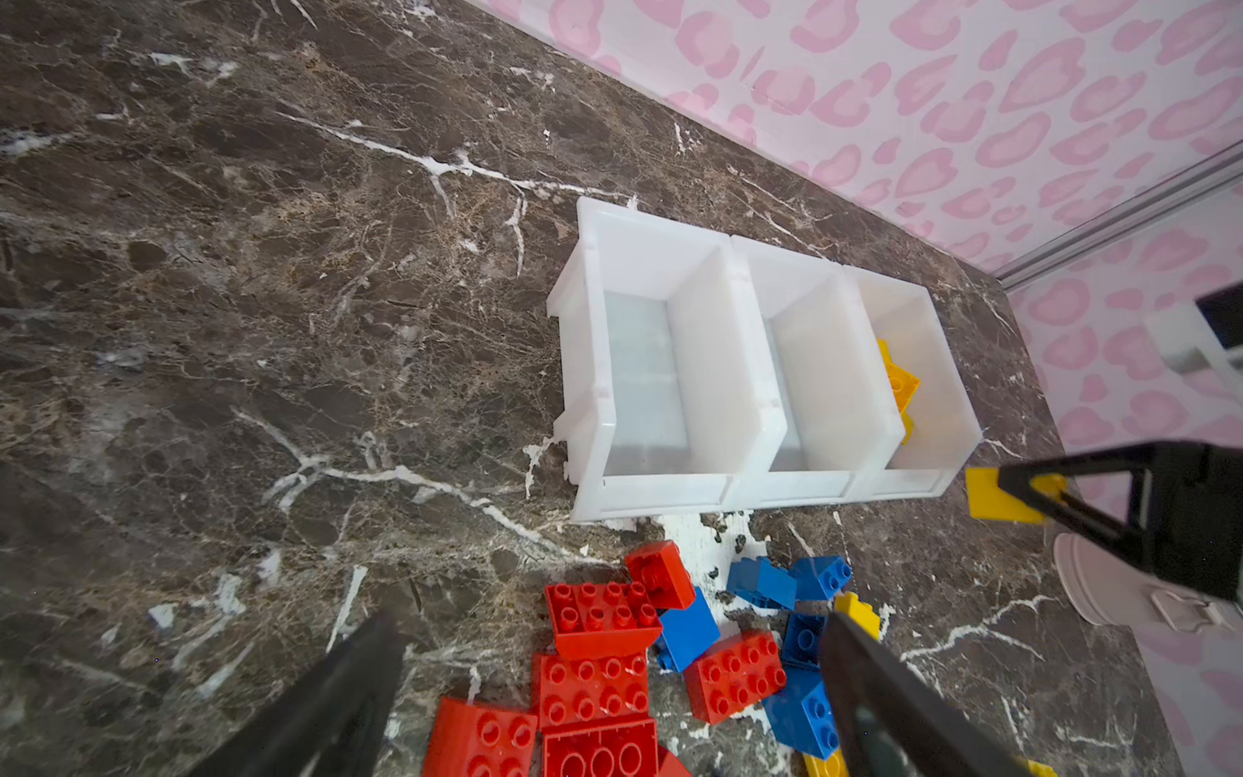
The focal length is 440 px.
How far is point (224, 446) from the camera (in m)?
0.220
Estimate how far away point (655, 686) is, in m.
0.267
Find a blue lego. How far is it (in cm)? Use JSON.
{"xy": [693, 632], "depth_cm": 27.2}
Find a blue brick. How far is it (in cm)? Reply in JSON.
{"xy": [822, 573], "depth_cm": 30.4}
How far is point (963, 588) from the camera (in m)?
0.417
